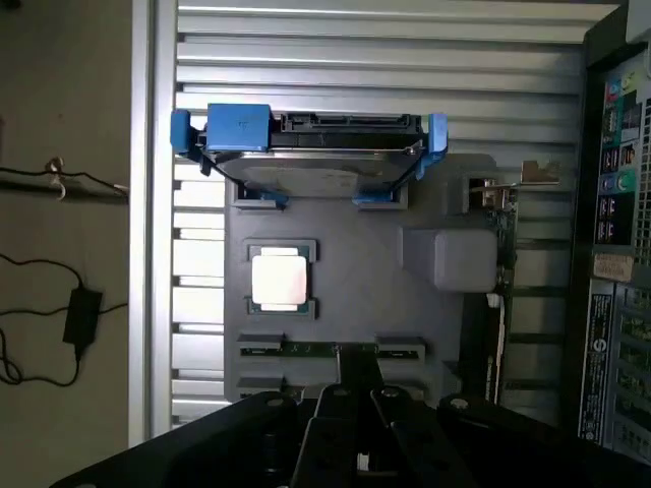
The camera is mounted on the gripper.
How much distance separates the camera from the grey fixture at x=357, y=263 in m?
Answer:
0.321m
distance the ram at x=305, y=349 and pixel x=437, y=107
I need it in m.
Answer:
0.223m
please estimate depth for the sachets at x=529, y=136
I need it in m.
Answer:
not in the image
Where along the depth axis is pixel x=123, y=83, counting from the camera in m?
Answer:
1.167m
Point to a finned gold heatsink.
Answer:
no finned gold heatsink in view
